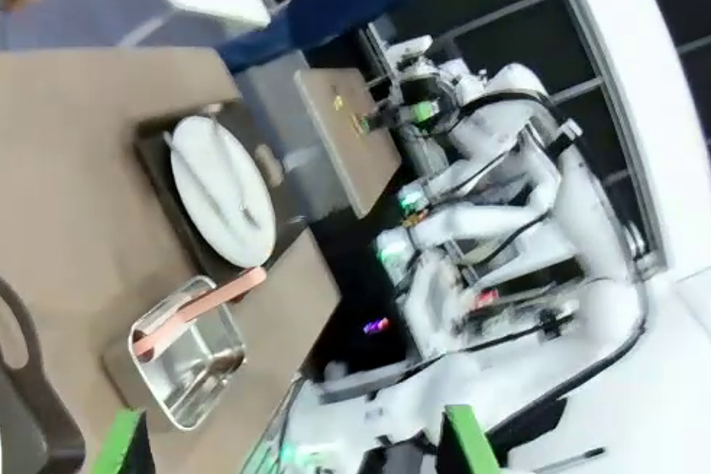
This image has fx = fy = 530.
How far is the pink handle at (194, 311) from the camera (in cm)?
54.0
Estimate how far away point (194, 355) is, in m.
0.65
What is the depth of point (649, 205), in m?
3.80
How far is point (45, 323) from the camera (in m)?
0.47
